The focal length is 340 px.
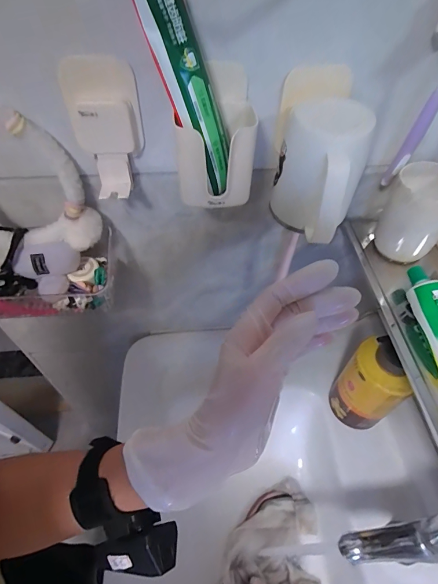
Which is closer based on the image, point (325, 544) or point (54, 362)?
point (325, 544)

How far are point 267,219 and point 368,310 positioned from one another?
12.88 inches

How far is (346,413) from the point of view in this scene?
1.822 feet

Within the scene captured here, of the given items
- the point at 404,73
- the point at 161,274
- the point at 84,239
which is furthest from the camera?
the point at 161,274

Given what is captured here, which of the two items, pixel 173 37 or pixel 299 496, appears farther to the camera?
pixel 299 496

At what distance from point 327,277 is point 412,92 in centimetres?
25.3

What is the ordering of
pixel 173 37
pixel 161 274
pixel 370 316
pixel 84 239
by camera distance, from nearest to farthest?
pixel 173 37 < pixel 84 239 < pixel 161 274 < pixel 370 316

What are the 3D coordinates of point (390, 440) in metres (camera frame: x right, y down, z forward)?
(0.276, 0.240, 0.554)

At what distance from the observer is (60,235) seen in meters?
0.411

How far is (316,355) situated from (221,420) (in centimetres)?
48.6

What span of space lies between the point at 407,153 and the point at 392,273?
0.140 meters

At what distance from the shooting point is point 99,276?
1.452 ft

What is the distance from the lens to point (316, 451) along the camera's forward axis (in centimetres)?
60.6

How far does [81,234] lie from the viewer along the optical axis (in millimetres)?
409

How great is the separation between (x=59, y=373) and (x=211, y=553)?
47.5 centimetres

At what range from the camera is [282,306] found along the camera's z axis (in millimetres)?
254

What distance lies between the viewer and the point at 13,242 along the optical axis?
0.397 meters

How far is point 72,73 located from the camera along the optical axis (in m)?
0.317

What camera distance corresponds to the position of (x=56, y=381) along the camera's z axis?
0.805 meters

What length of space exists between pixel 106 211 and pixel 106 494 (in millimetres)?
324

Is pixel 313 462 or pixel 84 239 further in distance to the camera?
pixel 313 462

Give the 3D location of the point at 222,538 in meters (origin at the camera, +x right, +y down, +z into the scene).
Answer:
(0.006, 0.414, 0.577)

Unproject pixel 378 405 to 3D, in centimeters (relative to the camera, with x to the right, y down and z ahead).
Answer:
(22.5, 16.1, 48.4)
